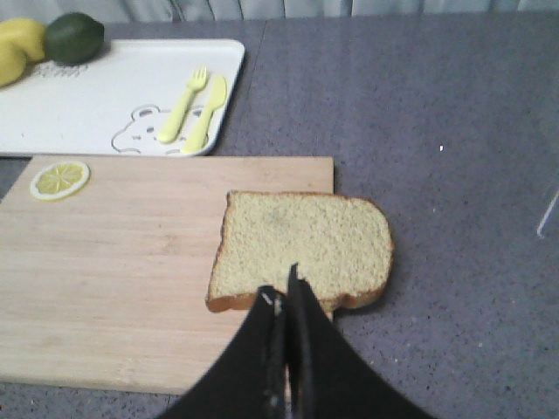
[INFO] the thick greenish-tan bread offset from fingertips along pointing direction: 8.4in
[INFO] gripper tip distance to the wooden cutting board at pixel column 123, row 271: 11.1in
